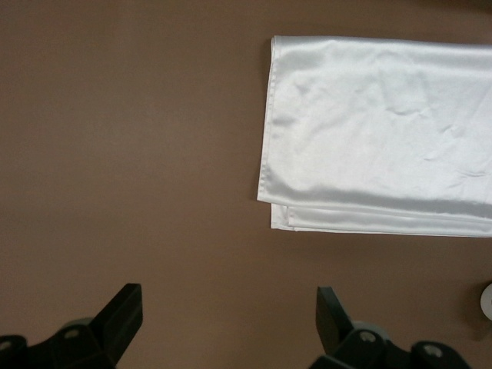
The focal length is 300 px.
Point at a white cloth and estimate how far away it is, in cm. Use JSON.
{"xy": [378, 136], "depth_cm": 56.2}
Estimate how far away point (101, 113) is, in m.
0.57
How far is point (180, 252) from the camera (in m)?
0.58
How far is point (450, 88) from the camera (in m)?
0.55
